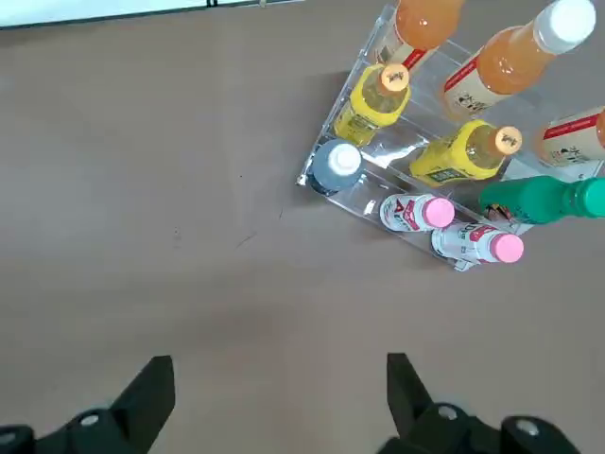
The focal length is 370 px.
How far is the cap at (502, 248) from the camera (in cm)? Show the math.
Real span ≈ 4.4 cm
Edge pixels: (490, 248), (523, 248)
Span in the image = 523 - 490 = 33 px
Distance from the camera = focal length × real span / span in the image = 370 × 4.4 / 33 = 49.3 cm
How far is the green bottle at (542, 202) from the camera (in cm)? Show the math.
Real span ≈ 6.1 cm
Edge pixels: (542, 176), (542, 223)
Span in the image = 223 - 176 = 47 px
Distance from the camera = focal length × real span / span in the image = 370 × 6.1 / 47 = 48.0 cm
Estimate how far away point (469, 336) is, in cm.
70.4
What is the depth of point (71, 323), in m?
0.665
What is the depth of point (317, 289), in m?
0.686
